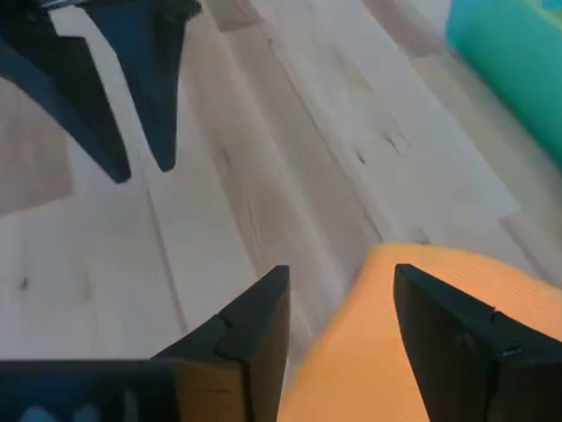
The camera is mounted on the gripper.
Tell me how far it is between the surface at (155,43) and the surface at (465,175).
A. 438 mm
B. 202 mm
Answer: B
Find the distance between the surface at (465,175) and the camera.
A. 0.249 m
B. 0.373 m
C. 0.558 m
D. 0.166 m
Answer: A
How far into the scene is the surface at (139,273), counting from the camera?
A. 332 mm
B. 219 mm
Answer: B
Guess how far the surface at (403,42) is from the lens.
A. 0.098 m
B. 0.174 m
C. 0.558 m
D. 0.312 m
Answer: D
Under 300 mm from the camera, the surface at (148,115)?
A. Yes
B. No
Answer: A
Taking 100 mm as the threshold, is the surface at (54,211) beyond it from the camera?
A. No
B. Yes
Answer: B
